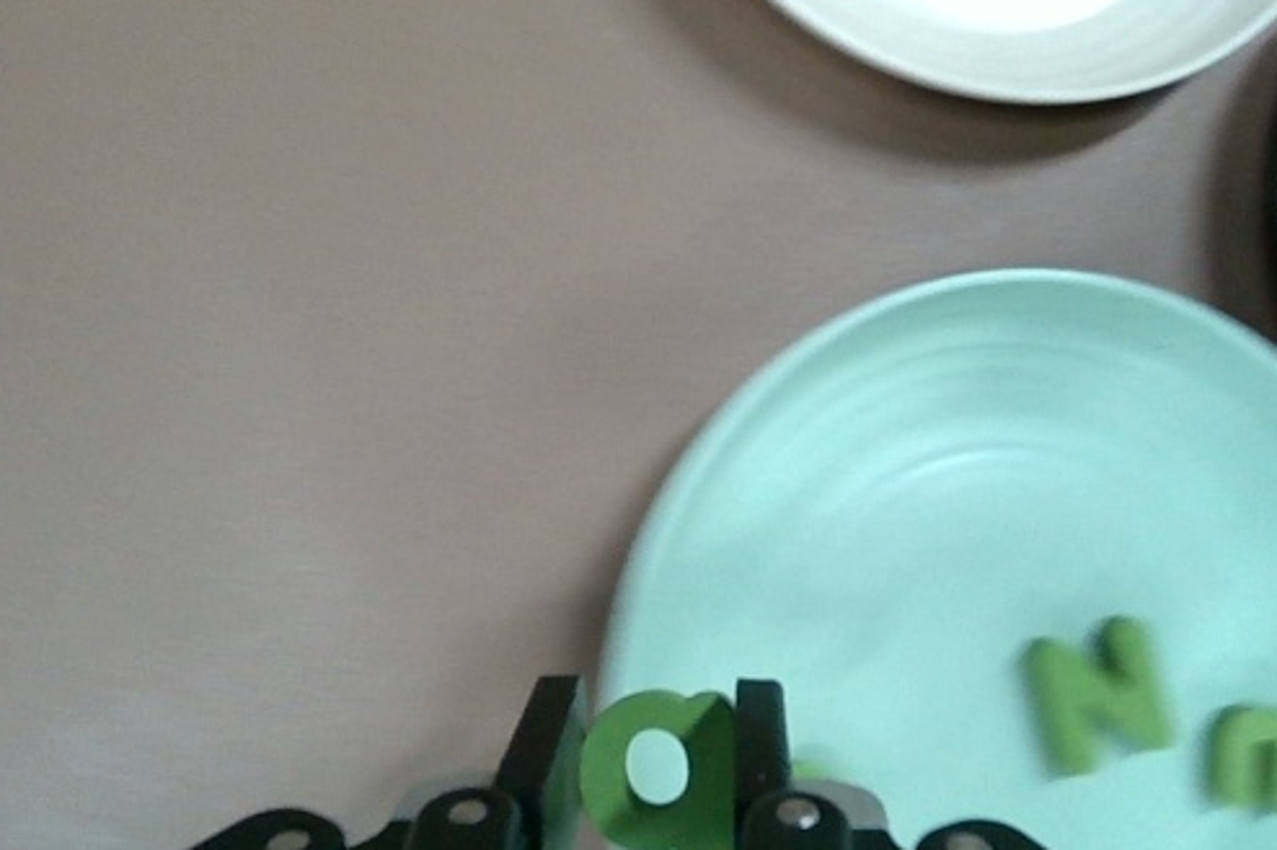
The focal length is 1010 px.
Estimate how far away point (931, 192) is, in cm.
26.2
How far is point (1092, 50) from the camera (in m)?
0.268
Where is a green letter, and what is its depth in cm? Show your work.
Pixel: (1110, 693)
Edge pixels: (1036, 713), (1154, 681)
Apparent size = √((1154 - 1036)² + (713 - 681)²) = 122 px
Real size ≈ 3.0 cm
Distance from the camera = focal length × real size / apparent size = 1010 × 3.0 / 122 = 24.8 cm
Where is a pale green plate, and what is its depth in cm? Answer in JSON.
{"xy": [983, 466], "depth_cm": 24.9}
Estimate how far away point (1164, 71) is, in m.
0.253
